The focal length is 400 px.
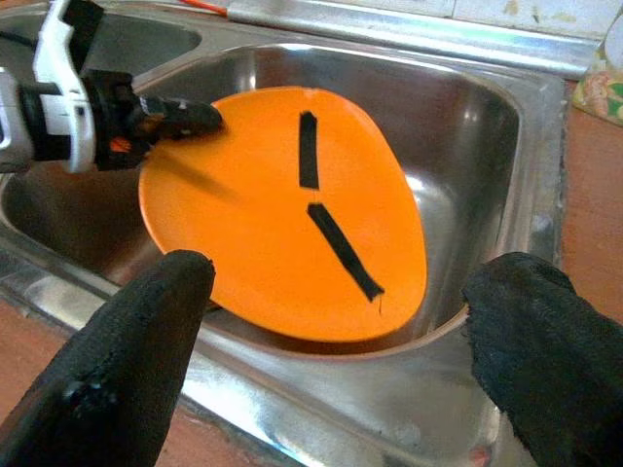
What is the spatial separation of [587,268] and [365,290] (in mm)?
131

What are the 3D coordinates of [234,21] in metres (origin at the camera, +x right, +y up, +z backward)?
(-0.108, 0.293, -0.550)

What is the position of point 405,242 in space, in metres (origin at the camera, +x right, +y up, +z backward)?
(0.075, -0.010, -0.311)

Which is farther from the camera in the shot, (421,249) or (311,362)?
(421,249)

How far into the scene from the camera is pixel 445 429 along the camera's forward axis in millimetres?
129

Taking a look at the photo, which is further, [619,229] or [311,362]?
[619,229]

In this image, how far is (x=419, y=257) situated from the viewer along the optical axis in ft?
1.00

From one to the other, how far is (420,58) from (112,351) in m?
0.44

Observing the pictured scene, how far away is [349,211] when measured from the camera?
32.4 cm

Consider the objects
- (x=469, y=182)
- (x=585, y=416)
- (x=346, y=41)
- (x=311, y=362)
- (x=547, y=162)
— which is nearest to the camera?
(x=585, y=416)

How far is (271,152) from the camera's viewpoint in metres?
0.34

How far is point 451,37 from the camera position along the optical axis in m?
0.44

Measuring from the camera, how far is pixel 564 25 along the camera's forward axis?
0.41 meters

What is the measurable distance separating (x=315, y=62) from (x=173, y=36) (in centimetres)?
22.4

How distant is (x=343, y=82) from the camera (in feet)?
1.51

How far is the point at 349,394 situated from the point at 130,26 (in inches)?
24.82

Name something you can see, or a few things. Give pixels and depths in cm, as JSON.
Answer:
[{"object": "plate", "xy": [292, 214], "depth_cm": 31.3}]

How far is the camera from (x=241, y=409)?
140mm
